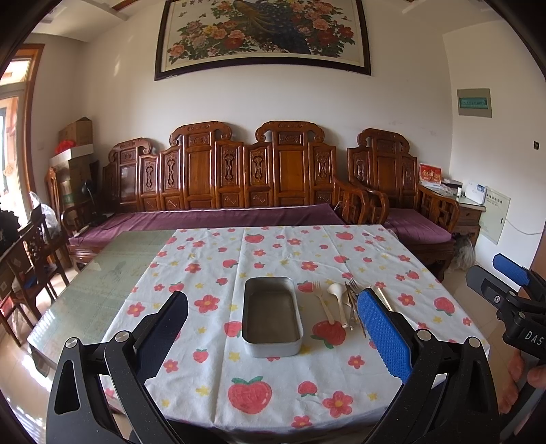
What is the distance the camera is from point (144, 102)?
4.329ft

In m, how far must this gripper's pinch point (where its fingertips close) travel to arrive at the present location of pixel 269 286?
0.438

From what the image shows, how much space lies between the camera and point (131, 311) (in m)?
0.461

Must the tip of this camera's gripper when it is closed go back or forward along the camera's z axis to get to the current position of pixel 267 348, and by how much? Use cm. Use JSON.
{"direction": "forward", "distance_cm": 23.0}

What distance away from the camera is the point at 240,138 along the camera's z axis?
151.2 centimetres

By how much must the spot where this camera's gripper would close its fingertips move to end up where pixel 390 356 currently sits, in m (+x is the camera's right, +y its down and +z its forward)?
(0.052, 0.019, -0.061)

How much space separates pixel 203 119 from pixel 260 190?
75.9cm

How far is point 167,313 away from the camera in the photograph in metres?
0.087

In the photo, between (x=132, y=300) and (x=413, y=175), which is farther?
(x=413, y=175)

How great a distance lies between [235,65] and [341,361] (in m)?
1.858

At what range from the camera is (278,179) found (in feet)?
5.067

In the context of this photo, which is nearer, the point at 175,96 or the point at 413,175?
the point at 175,96

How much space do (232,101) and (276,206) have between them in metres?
0.914

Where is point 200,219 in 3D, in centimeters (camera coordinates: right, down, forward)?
(-48.5, -9.0, 136.2)

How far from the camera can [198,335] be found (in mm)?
425

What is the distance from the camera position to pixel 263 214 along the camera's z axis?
1.406m

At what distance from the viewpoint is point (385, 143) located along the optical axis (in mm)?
1471

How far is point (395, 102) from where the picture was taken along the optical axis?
135.1 cm

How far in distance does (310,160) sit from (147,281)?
4.441 feet

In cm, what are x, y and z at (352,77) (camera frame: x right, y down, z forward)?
(65.8, -127.5, 129.2)

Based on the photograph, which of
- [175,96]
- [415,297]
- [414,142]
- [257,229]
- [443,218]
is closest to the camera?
[415,297]

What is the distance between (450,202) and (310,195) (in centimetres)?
111.3

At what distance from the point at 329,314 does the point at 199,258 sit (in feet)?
1.602

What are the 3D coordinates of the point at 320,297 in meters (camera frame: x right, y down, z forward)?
(0.131, 0.176, 0.542)

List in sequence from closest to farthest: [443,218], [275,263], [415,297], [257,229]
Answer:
1. [415,297]
2. [275,263]
3. [257,229]
4. [443,218]

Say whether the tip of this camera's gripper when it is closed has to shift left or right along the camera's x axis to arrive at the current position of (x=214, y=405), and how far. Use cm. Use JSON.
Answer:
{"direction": "left", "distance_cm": 10.4}
